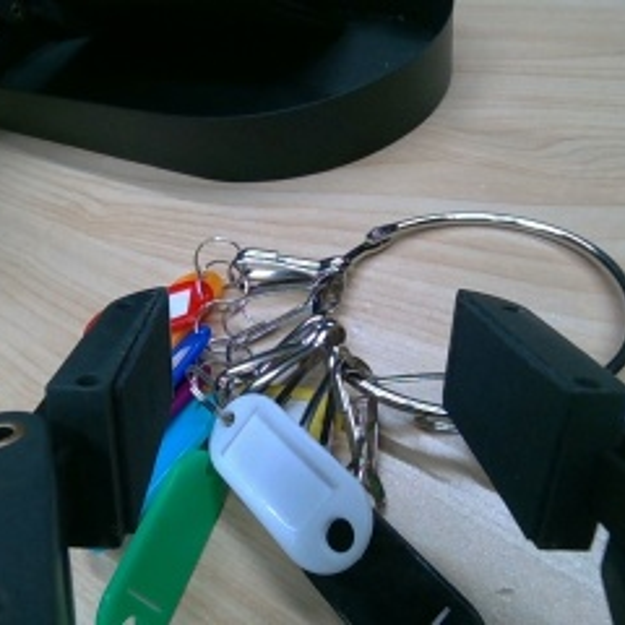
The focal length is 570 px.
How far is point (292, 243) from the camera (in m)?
0.204
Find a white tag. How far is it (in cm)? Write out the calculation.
Position in the image: (300, 493)
Edge pixels: (229, 424), (361, 557)
Apparent span = √((361 − 229)² + (557 − 424)²) = 187 px
Actual span ≈ 4.2 cm
Depth = focal length × actual span ÷ apparent span = 570 × 4.2 ÷ 187 = 12.8 cm
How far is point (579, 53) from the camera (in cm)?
24.6
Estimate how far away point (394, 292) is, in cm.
17.8
